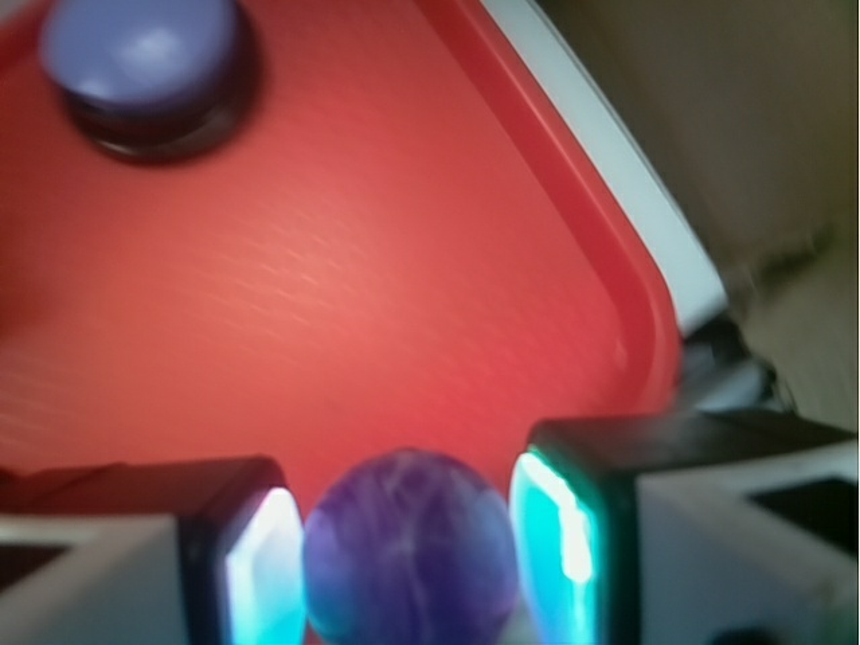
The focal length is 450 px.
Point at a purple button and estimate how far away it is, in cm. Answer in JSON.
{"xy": [147, 61], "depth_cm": 15.6}
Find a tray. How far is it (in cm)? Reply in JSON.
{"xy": [402, 308], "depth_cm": 18.7}
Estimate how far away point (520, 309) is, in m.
0.19
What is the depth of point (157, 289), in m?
0.18
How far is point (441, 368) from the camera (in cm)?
18.6
